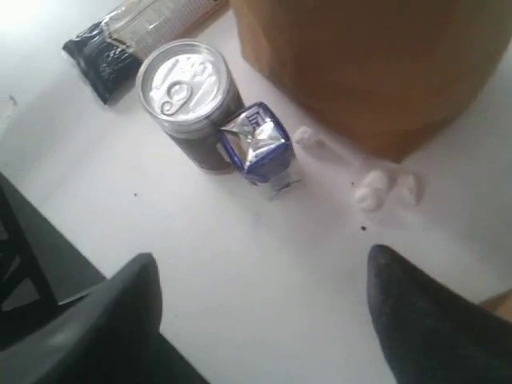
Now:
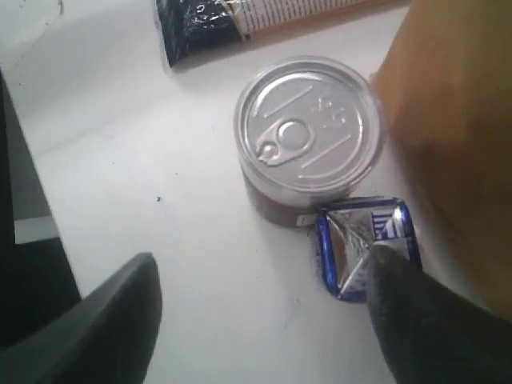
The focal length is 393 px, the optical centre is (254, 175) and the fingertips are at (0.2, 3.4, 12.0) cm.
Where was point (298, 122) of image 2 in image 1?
[177, 83]
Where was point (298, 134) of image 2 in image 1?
[180, 89]
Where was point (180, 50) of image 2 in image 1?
[107, 90]
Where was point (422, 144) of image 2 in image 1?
[267, 66]
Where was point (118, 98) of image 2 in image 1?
[79, 141]
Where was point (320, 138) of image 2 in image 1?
[194, 84]
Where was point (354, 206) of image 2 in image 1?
[234, 117]
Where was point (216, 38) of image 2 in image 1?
[128, 71]
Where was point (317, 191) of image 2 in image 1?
[206, 114]
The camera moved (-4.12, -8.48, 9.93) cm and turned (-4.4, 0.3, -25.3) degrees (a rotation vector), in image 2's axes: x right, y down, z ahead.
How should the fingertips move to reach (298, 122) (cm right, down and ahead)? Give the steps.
In image 1: (177, 83)
Lens distortion: small
Corrected for the turn = (177, 83) rotated by (4.4, -0.3, 25.3) degrees = (228, 26)
Parallax in y = 26 − 122 = -96 px
Pixels from centre = 26 − 175 = -149 px
Depth = (focal length × move down − pixels from centre × move ahead) ÷ parallax = (393 × (-8.48) − (-149) × 9.93) ÷ (-96) = (-3332.64 − (-1479.57)) ÷ (-96) = -1853.07 ÷ (-96) = 19.3 cm
Right of the camera = (x − centre x) × depth ÷ focal length = (298 − 254) × 19.3 ÷ 393 = 2.2 cm
Down from the camera = (y − centre y) × depth ÷ focal length = (122 − 175) × 19.3 ÷ 393 = -2.6 cm
From the fingertips = (right, down, depth) − fingertips = (2.2, -2.6, 19.3) − (0.2, 3.4, 12.0) = (2.0, -6.0, 7.3) cm
Is that point where the fingertips would close? no
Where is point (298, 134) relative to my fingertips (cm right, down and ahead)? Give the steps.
In image 1: (180, 89)
Lens distortion: small
Corrected for the turn = (180, 89) rotated by (4.4, -0.3, 25.3) degrees = (228, 33)
Parallax in y = 33 − 134 = -101 px
Pixels from centre = 33 − 175 = -142 px
Depth = (focal length × move down − pixels from centre × move ahead) ÷ parallax = (393 × (-8.48) − (-142) × 9.93) ÷ (-101) = (-3332.64 − (-1410.06)) ÷ (-101) = -1922.58 ÷ (-101) = 19.0 cm
Right of the camera = (x − centre x) × depth ÷ focal length = (298 − 254) × 19.0 ÷ 393 = 2.1 cm
Down from the camera = (y − centre y) × depth ÷ focal length = (134 − 175) × 19.0 ÷ 393 = -2.0 cm
From the fingertips = (right, down, depth) − fingertips = (2.1, -2.0, 19.0) − (0.2, 3.4, 12.0) = (1.9, -5.4, 7.0) cm
Is that point where the fingertips would close? no
